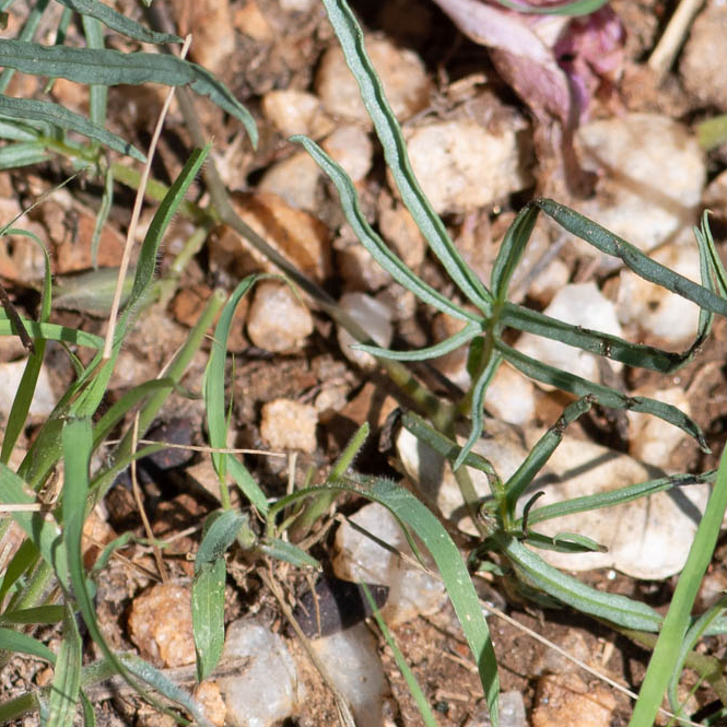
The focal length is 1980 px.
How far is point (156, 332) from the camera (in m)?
0.227
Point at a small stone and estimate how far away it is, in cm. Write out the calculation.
Location: (570, 479)
Edge pixels: (395, 445), (694, 535)
Size in pixels = sqrt((694 - 395)^2 + (535 - 445)^2) = 312 px
Real size: about 3.4 cm
Depth = focal length * real size / size in pixels = 1980 * 3.4 / 312 = 21.6 cm
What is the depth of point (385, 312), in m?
0.230
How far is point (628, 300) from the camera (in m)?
0.235
